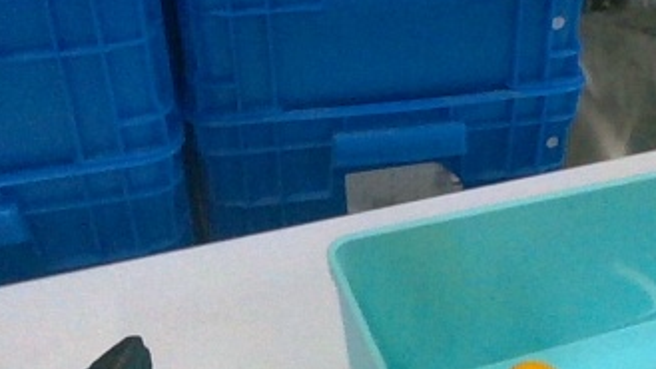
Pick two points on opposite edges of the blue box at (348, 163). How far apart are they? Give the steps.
True span ≈ 29.9 cm
Edge pixels: (203, 179), (566, 141)
Apparent span = √((566 - 203)² + (179 - 141)²) = 365 px
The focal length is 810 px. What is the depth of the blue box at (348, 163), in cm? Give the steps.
Depth = focal length · true span / apparent span = 810 · 29.9 / 365 = 66.4 cm
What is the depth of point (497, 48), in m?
0.62
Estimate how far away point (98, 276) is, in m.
0.51
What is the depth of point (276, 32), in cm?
57.0
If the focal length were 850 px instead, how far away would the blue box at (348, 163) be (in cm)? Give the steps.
Depth = focal length · true span / apparent span = 850 · 29.9 / 365 = 69.6 cm
